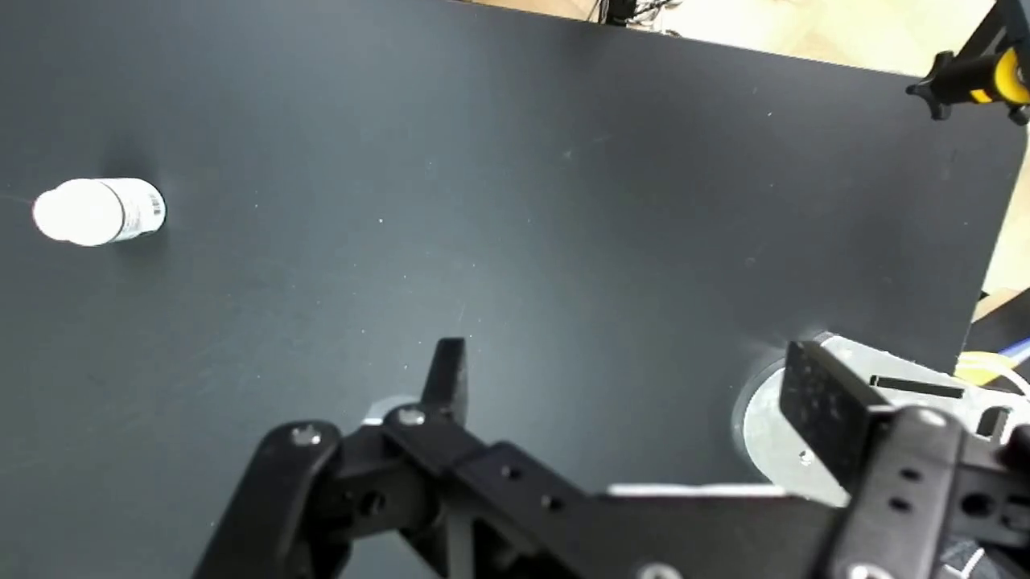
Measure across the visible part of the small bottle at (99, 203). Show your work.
Actual size ≈ 5.6 cm
Edge pixels: (99, 179), (99, 244)
Size in pixels = 244 - 179 = 65 px
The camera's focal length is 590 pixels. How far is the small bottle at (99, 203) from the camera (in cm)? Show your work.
Distance from the camera = focal length * actual size / size in pixels = 590 * 5.6 / 65 = 50.8 cm
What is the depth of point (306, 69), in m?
0.553
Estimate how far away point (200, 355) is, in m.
0.608
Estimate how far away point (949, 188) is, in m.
0.577
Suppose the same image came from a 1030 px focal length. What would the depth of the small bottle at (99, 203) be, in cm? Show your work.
Distance from the camera = focal length * actual size / size in pixels = 1030 * 5.6 / 65 = 88.7 cm
